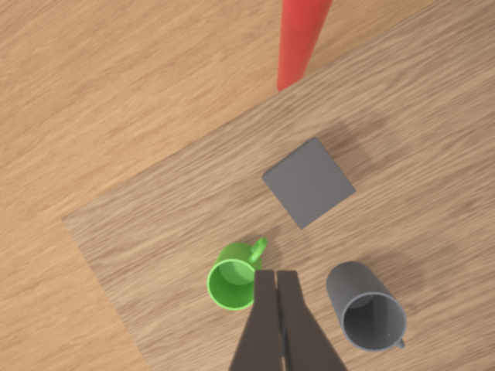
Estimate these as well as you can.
The distance from the camera to the mug at 368,311 is 45.2cm.
Measured left/right from the fingertips, pixel 329,68 sits 10.4cm right.
Measured against the claw, the mug at 368,311 lies right.
For the fingertips to be even with the box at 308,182, the arm must advance 27.3cm.
